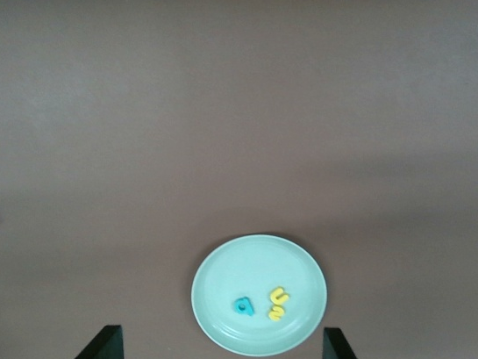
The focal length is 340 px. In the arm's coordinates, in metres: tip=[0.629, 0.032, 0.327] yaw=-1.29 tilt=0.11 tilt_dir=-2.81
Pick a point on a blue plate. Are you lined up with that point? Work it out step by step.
Blue plate: at (238, 277)
Going straight down, the gripper lands at: (237, 200)
Error right in the picture ≈ -0.001 m
Error up in the picture ≈ -0.118 m
Picture right, in the arm's axes = (cos(yaw), sin(yaw)) = (cos(-1.29), sin(-1.29)) = (0.277, -0.961)
Picture up, in the arm's axes = (-sin(yaw), cos(yaw)) = (0.961, 0.277)
Move = error right × picture right + error up × picture up = -0.001 × (0.277, -0.961) + (-0.118) × (0.961, 0.277) = (-0.114, -0.032) m
Goal = tip + move = (0.629, 0.032) + (-0.114, -0.032) = (0.515, 0.000) m
Length of the move = √((-0.114)² + (-0.032)²) = 0.118 m
Lined up (within 0.02 m)? 0.118 ≥ 0.02, so no
